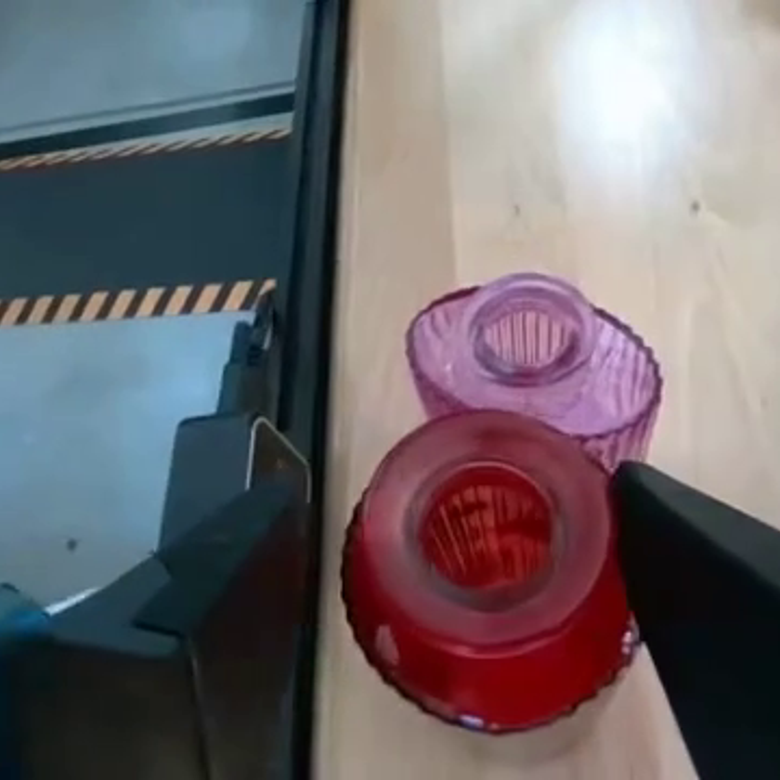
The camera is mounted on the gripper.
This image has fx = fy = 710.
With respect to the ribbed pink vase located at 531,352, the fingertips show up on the left side of the frame.
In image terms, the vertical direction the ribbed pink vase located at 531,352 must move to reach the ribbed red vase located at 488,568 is down.
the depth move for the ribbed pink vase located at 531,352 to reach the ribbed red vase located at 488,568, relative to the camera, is closer
